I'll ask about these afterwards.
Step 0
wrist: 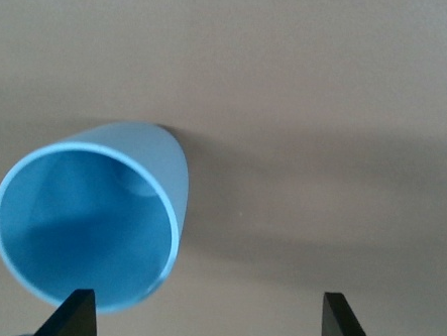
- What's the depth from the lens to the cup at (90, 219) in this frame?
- 23.5 centimeters.
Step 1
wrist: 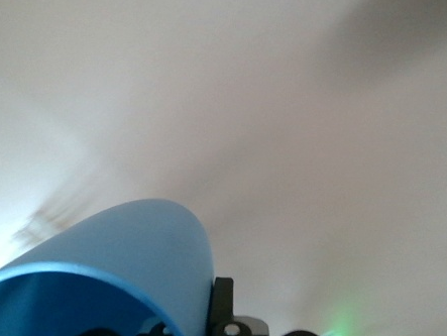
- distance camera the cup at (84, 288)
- 18.2 centimeters.
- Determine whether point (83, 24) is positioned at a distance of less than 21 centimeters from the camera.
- No.
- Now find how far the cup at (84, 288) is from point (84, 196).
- 58.4 centimeters.
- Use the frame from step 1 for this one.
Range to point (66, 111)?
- 59.4 centimeters.
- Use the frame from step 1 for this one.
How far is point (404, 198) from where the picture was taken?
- 47.8 centimeters.
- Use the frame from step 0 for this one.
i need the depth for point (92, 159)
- 25.1 centimeters.
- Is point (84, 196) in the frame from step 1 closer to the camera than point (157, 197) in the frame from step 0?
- No.
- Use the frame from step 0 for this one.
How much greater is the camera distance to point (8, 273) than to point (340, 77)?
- 5.4 centimeters.
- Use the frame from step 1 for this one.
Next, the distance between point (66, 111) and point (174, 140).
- 17.8 centimeters.
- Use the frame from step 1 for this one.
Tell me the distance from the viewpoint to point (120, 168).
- 63.9 centimeters.
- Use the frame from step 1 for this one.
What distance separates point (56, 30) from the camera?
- 49.7 centimeters.
